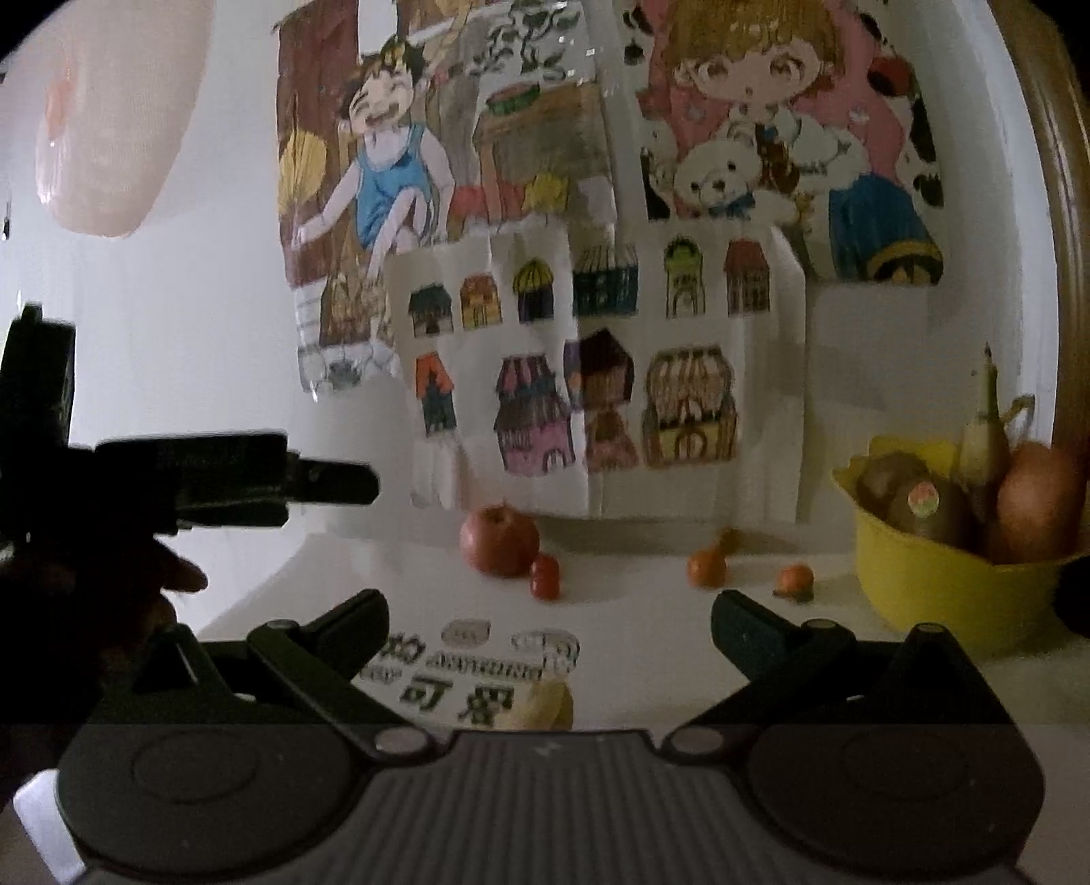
### Looking through the back of a transparency of this image, is the apple on the right or left of the orange fruits?
right

### Were the bowl at 939,605 exchanged with an item placed at the very middle of the picture, in which direction, left or right, would the bowl at 939,605 be carried?
left

### Sweeping the orange fruits farther from the apple: fingers go on which side of the orange fruits, left or right, in the camera view?
left

### If a depth image from this camera shows near things brighter, would the yellowish fruit at 545,704 appear darker than the apple?
no

### A time-of-flight sensor at the camera times light round trips. Which gives the shorter round trip: the yellowish fruit at 545,704 or the apple?
the yellowish fruit

